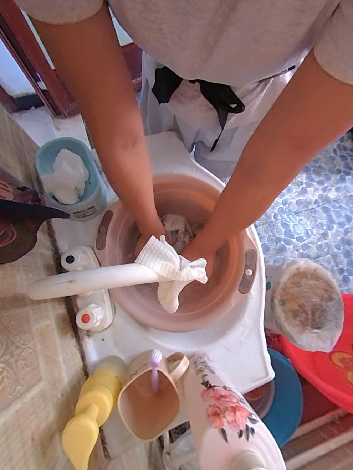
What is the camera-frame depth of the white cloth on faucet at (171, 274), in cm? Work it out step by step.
Opposite edges: (161, 235), (206, 283)
True size across the view: about 7.0 cm
Size in the image = sqrt((206 - 161)^2 + (283 - 235)^2) = 66 px
Focal length: about 210 px
Distance = focal length * true size / size in the image = 210 * 7.0 / 66 = 22.3 cm
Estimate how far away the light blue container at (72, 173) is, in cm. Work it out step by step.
Opposite edges: (54, 138), (88, 219)
True size across the view: about 18.4 cm
Size in the image = sqrt((88 - 54)^2 + (219 - 138)^2) = 88 px
Distance = focal length * true size / size in the image = 210 * 18.4 / 88 = 43.9 cm
